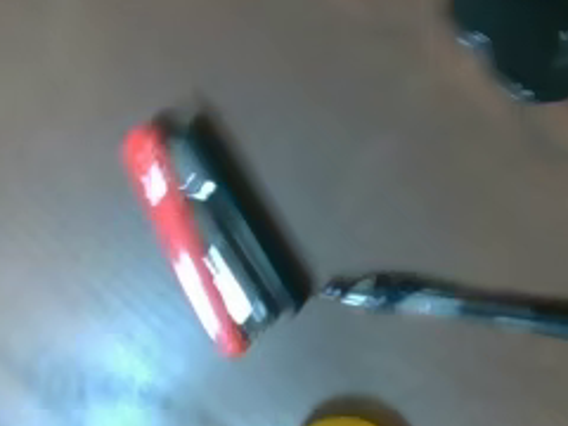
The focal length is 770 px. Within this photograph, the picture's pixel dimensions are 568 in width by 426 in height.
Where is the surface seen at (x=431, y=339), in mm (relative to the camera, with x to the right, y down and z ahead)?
(64, 55, 330)

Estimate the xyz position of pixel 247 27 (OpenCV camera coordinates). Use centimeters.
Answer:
(-1.5, -7.9, 33.1)

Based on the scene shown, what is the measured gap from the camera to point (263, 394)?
34.4 centimetres

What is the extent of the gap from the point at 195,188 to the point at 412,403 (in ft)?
0.435

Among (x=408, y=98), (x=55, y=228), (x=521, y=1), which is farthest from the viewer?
(x=55, y=228)

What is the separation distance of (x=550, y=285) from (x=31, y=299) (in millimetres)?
232

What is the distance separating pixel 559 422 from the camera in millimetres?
324

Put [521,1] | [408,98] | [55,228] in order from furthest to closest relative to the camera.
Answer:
[55,228], [408,98], [521,1]

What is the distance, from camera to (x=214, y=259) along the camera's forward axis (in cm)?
32.3

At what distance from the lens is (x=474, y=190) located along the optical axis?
32.2cm

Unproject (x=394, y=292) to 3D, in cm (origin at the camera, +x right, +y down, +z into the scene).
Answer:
(4.7, 3.4, 32.7)

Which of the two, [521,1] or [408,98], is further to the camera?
[408,98]

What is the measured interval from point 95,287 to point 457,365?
0.166 metres

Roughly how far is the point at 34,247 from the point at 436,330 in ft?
0.608

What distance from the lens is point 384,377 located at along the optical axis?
33.4 centimetres

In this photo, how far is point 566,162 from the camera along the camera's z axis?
0.315 m

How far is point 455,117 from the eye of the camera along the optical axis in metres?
0.321

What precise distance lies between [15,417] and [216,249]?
134 mm

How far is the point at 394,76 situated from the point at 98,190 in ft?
0.459

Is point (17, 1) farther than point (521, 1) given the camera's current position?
Yes

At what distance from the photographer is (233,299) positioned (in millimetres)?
324

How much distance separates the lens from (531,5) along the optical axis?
297 millimetres
